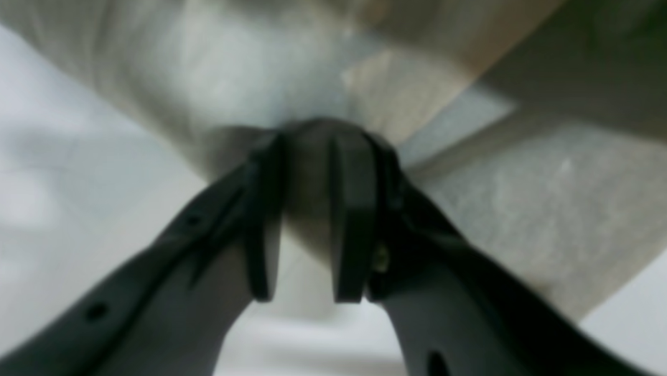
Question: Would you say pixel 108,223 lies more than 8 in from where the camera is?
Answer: no

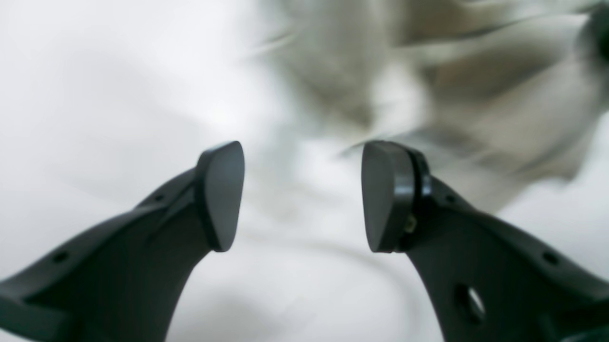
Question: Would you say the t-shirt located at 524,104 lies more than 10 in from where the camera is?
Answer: no

